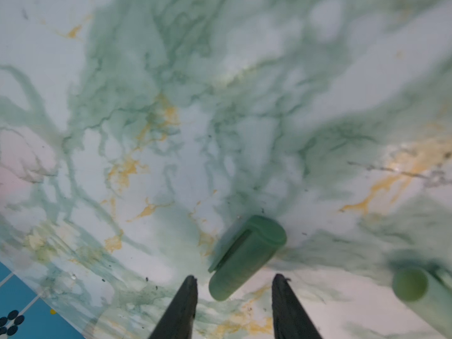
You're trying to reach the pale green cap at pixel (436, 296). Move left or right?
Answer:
Right.
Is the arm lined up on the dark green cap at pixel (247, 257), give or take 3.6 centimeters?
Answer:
Yes.
